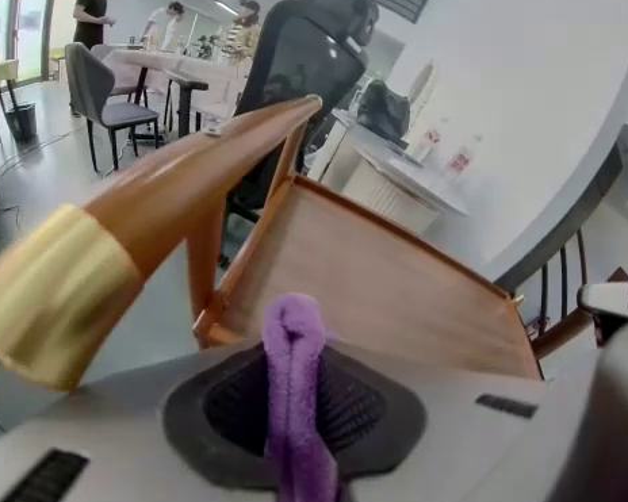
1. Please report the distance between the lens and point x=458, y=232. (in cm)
Around 75.5cm.
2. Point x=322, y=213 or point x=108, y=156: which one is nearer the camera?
Point x=322, y=213 is in front.
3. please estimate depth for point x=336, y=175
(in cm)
107.1cm or so.
